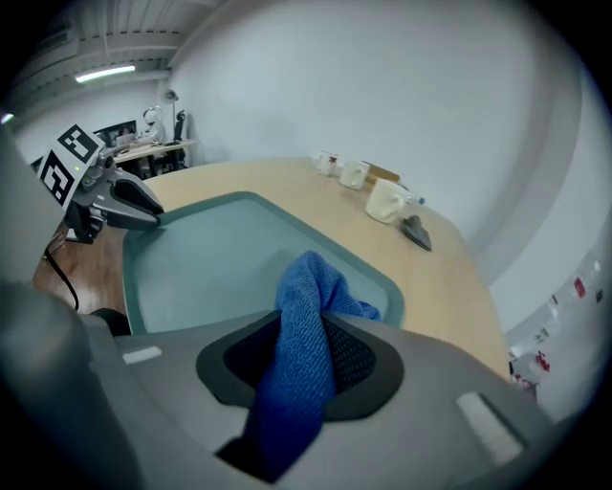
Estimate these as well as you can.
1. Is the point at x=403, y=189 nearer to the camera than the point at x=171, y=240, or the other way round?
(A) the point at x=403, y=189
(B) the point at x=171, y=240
B
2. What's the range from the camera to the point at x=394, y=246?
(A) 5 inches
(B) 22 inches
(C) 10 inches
C
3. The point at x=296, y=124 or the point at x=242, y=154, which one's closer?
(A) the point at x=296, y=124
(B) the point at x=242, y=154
A
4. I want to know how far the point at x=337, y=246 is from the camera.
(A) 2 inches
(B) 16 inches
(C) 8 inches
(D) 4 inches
C
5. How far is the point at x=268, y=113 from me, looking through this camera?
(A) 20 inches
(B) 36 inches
B
